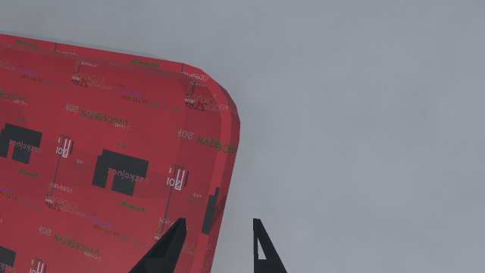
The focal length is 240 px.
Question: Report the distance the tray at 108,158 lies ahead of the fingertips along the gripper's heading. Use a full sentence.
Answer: The forward offset of the tray from the gripper's fingertips along the gripper's axis is 4.5 cm.

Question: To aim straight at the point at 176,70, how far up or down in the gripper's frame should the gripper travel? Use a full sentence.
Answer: On the wrist cam picture, the point at 176,70 is away from where the fingers aim, vertically, by 7.9 cm up.

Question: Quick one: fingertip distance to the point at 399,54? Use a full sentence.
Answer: The separation between the fingertips and the point at 399,54 measures 13.7 cm.

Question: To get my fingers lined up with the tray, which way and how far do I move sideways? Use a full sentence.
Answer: For the fingers to line up with the tray, the hand should shift 8.2 cm to the left.

